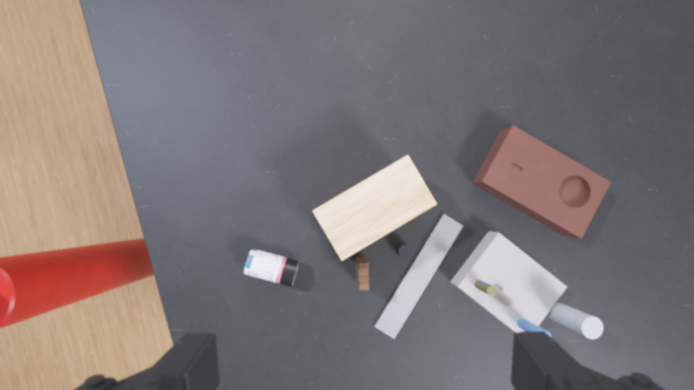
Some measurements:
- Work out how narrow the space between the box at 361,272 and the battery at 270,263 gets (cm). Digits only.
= 7.3
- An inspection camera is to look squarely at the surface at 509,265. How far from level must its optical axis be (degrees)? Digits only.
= 90
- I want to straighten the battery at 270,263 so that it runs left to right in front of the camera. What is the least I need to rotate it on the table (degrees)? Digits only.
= 15
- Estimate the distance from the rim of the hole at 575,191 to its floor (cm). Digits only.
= 1.1
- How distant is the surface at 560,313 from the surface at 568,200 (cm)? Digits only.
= 14.2
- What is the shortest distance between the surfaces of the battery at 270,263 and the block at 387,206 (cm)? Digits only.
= 5.0
